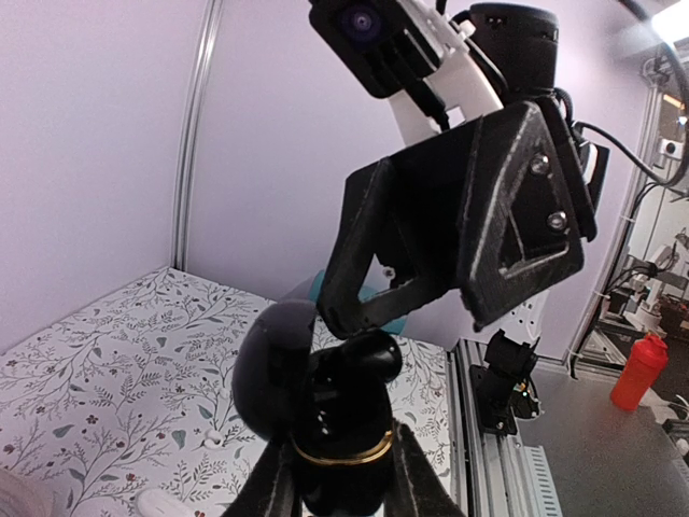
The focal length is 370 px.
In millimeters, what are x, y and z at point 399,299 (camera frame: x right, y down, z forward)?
(22, 17, 137)

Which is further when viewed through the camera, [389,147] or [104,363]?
[389,147]

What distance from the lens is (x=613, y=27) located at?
1.802ft

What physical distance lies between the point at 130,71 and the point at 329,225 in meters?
0.54

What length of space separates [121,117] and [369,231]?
682mm

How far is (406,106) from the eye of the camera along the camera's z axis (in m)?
0.16

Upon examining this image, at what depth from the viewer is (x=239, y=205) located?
84.3cm

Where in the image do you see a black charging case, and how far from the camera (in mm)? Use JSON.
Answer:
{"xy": [334, 431], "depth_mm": 74}

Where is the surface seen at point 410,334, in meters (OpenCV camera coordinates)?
(0.163, 0.190, 0.841)

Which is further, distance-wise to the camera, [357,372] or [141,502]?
[141,502]

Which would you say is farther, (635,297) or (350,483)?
(635,297)

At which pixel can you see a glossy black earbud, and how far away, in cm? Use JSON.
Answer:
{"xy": [379, 353], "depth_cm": 8.6}

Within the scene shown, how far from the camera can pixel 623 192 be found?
2.118ft

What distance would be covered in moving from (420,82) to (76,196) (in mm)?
644

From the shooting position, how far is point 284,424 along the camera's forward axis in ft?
0.25

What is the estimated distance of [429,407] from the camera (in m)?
0.56

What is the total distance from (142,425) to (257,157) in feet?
1.99

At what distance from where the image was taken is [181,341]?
596mm

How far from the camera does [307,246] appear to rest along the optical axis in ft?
2.74
